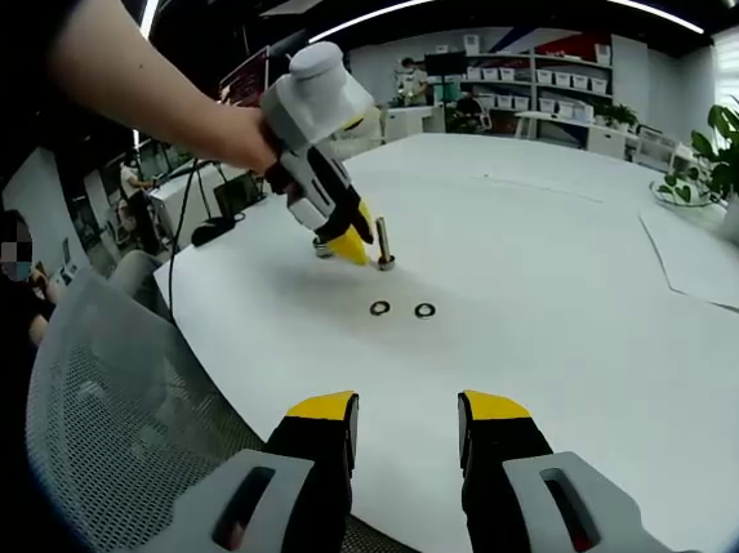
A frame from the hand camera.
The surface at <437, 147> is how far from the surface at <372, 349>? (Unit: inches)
~31.7 inches
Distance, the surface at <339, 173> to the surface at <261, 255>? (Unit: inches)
~8.3 inches
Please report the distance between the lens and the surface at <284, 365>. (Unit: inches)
~8.9 inches
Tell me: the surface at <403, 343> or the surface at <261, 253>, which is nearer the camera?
the surface at <403, 343>
